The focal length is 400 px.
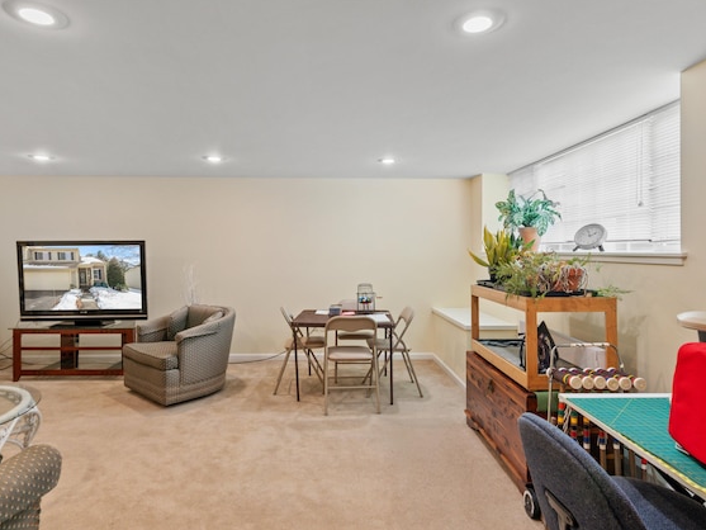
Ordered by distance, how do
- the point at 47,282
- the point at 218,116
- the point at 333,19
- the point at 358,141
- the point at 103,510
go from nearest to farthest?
1. the point at 333,19
2. the point at 103,510
3. the point at 218,116
4. the point at 358,141
5. the point at 47,282

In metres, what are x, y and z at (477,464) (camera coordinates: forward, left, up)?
(2.51, -0.77, -1.24)

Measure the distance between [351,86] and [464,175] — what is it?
285 centimetres

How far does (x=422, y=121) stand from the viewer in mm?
2740

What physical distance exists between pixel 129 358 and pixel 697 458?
3.96 m

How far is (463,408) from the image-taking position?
341 cm

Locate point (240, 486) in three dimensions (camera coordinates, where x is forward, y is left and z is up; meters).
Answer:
(2.25, 0.64, -1.26)

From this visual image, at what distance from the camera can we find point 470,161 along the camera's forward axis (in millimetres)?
3969

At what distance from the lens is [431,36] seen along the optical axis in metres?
1.66

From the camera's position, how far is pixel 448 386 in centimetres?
400

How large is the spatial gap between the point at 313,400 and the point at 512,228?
2.26 meters

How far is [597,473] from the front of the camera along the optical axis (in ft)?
2.95

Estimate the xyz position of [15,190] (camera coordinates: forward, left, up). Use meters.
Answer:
(4.62, 4.01, 0.88)

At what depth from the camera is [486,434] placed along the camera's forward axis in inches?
108

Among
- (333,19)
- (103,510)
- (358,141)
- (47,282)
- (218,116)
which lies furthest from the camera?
(47,282)

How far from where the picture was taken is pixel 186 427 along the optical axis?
2993 mm

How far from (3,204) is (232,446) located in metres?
4.31

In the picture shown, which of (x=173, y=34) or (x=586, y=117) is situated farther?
(x=586, y=117)

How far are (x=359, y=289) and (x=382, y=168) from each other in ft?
4.32

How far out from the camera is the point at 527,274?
2.26 m

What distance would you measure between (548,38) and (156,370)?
11.7 ft

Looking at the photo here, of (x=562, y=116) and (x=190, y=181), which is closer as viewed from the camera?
(x=562, y=116)

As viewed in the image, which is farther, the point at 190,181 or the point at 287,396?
the point at 190,181
